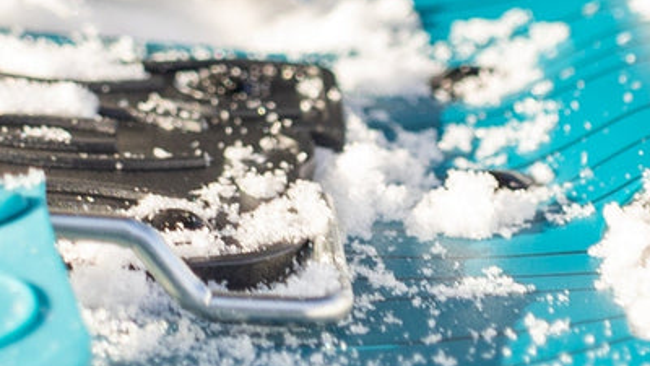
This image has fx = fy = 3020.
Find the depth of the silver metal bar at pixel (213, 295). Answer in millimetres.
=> about 450 mm
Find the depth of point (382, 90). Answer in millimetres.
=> about 519 mm
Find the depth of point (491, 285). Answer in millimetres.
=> about 468 mm
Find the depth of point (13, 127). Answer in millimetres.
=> about 487 mm
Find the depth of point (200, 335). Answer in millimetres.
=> about 450 mm
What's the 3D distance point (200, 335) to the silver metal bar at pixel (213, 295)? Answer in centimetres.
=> about 0.6 cm
